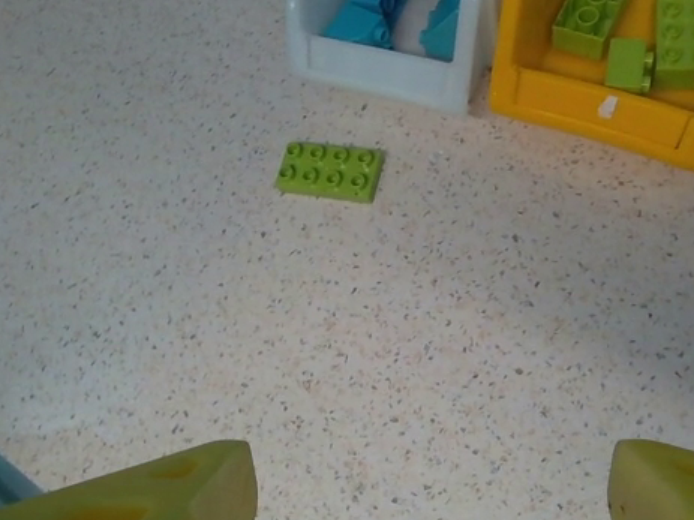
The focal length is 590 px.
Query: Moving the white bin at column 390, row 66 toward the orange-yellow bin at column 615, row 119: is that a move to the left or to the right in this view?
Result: right
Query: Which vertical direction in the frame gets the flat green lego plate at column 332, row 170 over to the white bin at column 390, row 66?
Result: up
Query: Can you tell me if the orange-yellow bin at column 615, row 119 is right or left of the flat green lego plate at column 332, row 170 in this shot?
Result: right
